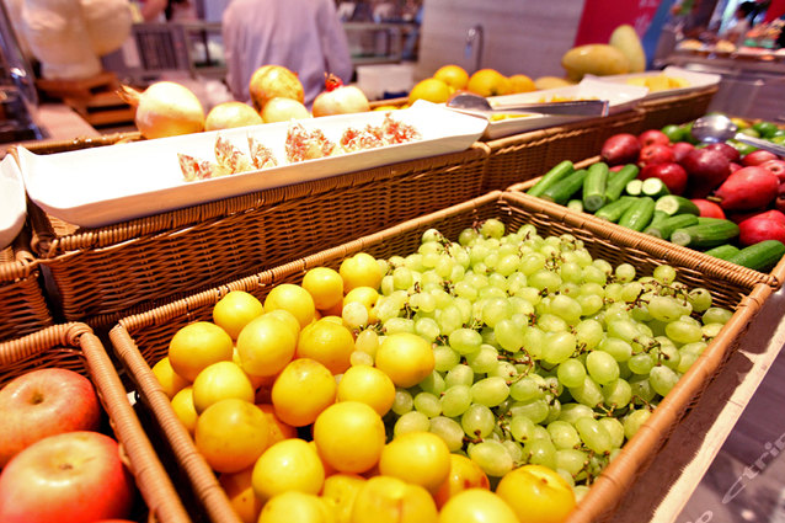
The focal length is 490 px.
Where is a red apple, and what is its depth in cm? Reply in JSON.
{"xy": [57, 491], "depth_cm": 30.6}
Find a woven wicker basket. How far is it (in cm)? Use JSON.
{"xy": [236, 236], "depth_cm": 47.5}
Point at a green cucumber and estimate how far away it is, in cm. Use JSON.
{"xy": [705, 235], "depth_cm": 59.3}
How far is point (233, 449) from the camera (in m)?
0.333
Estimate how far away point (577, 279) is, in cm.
51.2
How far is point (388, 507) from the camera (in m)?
0.286
